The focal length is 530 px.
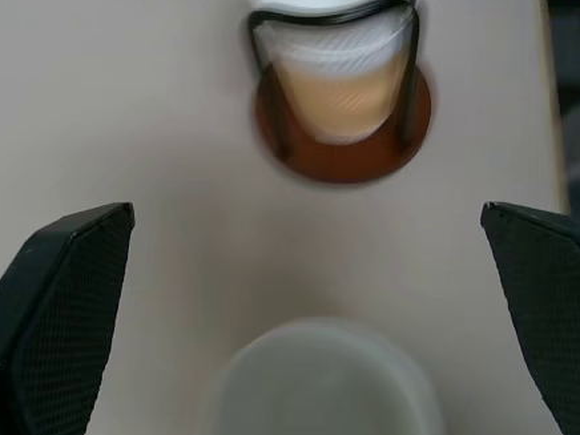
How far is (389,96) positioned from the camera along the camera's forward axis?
0.260 metres

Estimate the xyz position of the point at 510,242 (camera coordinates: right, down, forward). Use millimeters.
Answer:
(40, 4, 98)

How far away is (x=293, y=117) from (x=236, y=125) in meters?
0.038

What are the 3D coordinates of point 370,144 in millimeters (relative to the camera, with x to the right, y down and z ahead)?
(44, -41, 291)

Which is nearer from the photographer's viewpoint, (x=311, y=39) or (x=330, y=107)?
(x=311, y=39)

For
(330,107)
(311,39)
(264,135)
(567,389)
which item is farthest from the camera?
(264,135)

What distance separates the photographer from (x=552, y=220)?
0.289 feet

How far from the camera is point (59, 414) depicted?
6.8 centimetres

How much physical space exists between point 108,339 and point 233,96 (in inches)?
9.95

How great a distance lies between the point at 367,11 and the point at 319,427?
0.181 m

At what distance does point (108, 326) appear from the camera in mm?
87

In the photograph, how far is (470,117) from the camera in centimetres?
29.8

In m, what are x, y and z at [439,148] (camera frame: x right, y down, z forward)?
(0.082, -0.039, 0.294)

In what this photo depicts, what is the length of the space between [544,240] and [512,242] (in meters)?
0.012

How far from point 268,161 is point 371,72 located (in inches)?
3.80

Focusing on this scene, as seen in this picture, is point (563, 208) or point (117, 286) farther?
point (563, 208)

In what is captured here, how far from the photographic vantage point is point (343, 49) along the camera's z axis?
0.679 feet

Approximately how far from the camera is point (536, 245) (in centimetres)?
8.9

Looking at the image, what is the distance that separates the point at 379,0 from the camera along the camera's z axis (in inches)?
7.64

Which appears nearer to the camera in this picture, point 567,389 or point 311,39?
point 567,389

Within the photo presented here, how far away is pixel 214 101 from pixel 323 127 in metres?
0.082

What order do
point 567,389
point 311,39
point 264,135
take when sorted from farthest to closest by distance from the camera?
point 264,135, point 311,39, point 567,389

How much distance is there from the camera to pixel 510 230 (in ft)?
0.321
